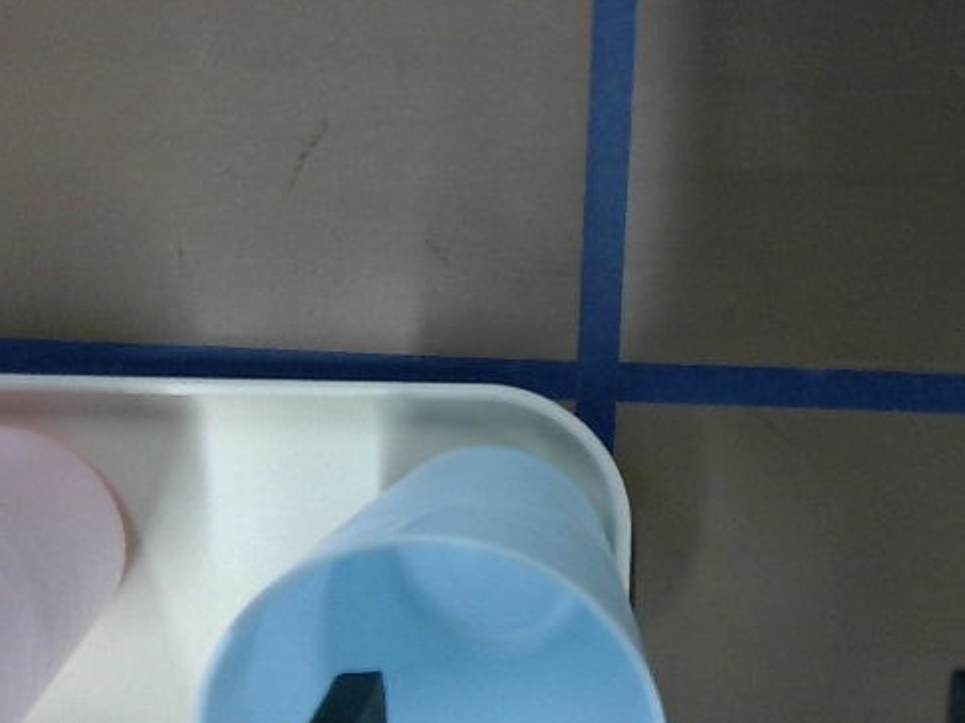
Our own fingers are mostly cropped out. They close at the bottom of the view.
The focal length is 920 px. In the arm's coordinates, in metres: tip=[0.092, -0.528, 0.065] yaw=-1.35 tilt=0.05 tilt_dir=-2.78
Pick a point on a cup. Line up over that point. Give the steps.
Cup: pixel (473, 588)
Spot straight below the gripper: (654, 541)
Offset right in the image ≈ -0.047 m
Offset up in the image ≈ -0.011 m
Image right, in the arm's axes = (cos(yaw), sin(yaw)) = (cos(-1.35), sin(-1.35)) = (0.219, -0.976)
Image up, in the arm's axes = (-sin(yaw), cos(yaw)) = (0.976, 0.219)
Move = offset right · image right + offset up · image up = -0.047 · (0.219, -0.976) + (-0.011) · (0.976, 0.219) = (-0.021, 0.043) m
New position = tip + move = (0.092, -0.528) + (-0.021, 0.043) = (0.071, -0.485) m
Distance to move = √((-0.021)² + 0.043²) = 0.048 m
Already lined up (within 0.02 m)? 0.048 ≥ 0.02, so no
